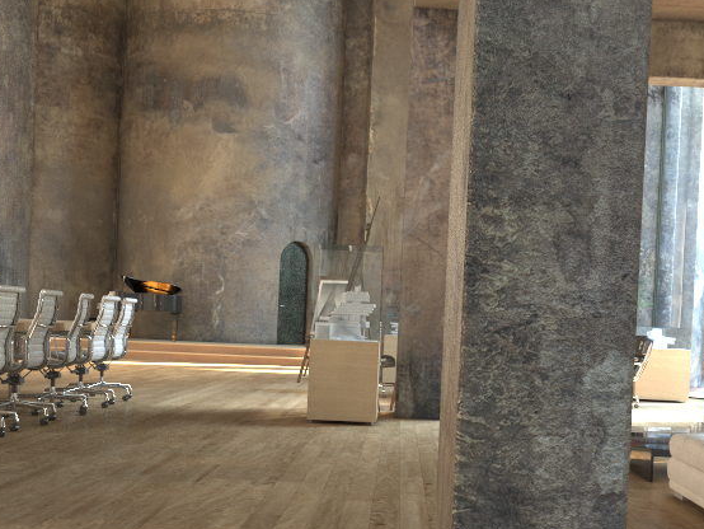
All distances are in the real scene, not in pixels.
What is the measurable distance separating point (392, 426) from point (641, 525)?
4.65m

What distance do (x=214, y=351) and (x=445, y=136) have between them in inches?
479

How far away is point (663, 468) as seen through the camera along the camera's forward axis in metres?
7.25

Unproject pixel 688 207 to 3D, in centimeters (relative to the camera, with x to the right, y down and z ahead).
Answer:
(840, -142, 2759)

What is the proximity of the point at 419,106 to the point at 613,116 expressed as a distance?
7856 mm

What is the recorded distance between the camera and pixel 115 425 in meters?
8.73

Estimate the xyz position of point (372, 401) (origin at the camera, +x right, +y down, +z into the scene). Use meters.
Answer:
(0.18, 1.18, 9.55)

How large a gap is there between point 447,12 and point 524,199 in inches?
320

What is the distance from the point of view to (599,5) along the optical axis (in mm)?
2844

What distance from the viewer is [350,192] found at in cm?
2606

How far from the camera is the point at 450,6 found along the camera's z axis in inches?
416

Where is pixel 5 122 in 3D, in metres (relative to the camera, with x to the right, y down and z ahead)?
(-6.84, -2.77, 22.95)

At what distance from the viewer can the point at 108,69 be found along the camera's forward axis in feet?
84.8

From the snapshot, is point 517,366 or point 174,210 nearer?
point 517,366

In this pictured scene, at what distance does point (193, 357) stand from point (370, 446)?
551 inches

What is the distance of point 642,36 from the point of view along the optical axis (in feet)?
9.30

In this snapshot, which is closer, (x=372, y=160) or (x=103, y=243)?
(x=372, y=160)

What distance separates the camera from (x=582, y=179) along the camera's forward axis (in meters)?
2.82

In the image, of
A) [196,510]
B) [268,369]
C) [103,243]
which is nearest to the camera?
[196,510]

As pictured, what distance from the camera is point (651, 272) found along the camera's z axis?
16813 mm

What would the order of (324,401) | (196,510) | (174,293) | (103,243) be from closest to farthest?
(196,510) → (324,401) → (174,293) → (103,243)

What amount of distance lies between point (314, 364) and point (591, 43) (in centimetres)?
696

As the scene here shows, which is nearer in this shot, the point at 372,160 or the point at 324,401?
the point at 324,401
